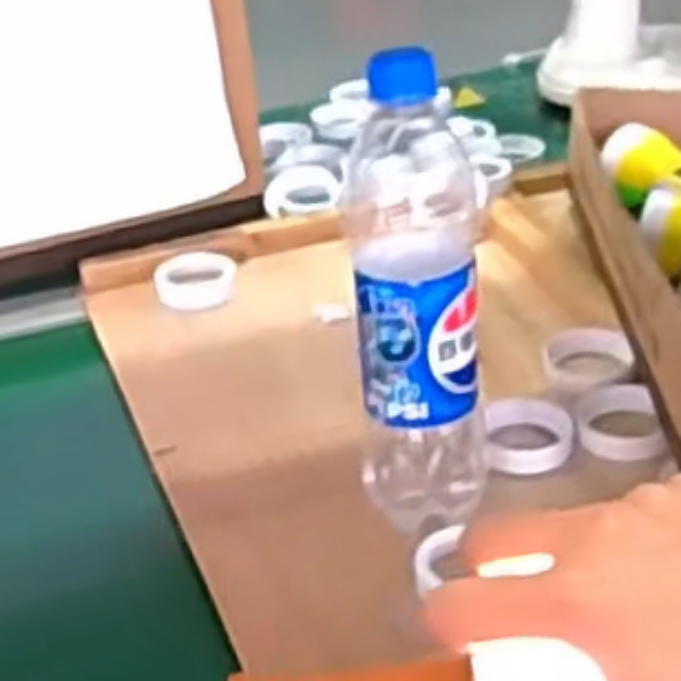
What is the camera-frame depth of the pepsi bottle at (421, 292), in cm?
64.6
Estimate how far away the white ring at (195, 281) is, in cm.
92.5
